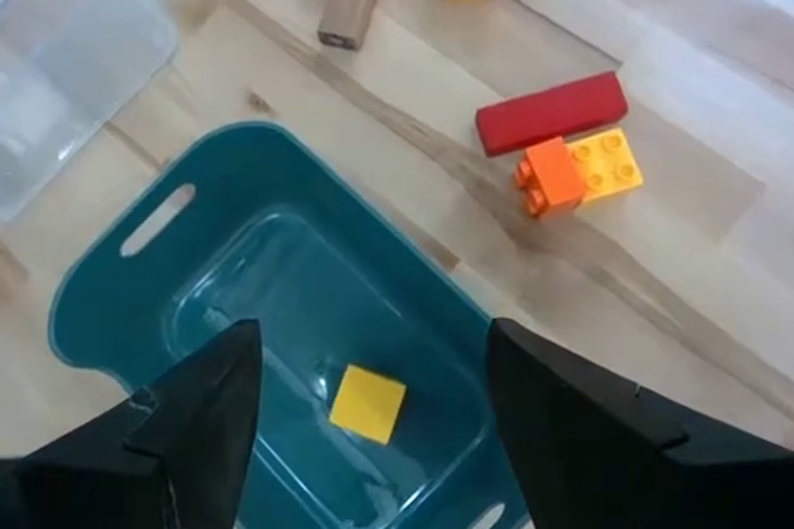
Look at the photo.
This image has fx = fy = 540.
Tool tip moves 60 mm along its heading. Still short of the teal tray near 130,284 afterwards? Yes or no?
Yes.
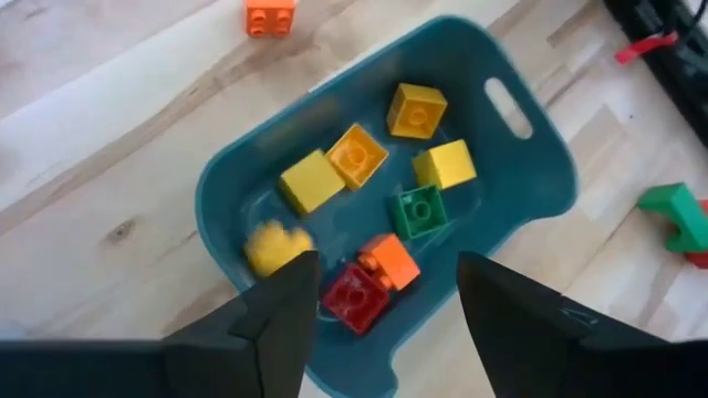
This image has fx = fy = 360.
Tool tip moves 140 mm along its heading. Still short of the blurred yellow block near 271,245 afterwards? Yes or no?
No.
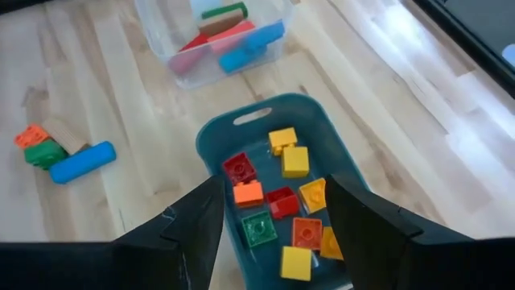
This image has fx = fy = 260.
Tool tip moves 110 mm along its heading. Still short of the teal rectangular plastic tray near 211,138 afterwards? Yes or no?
Yes.
